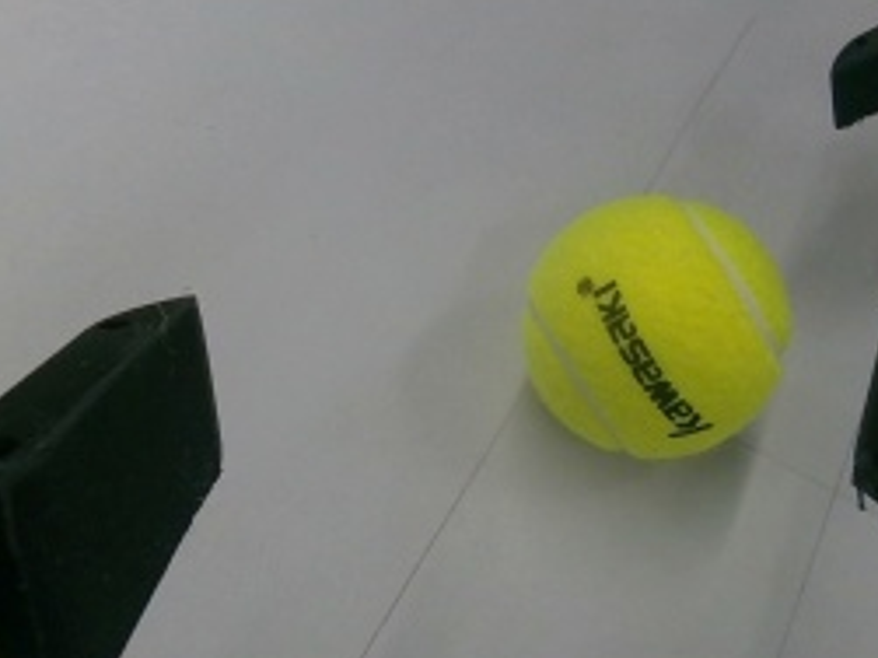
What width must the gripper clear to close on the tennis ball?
About 63 mm
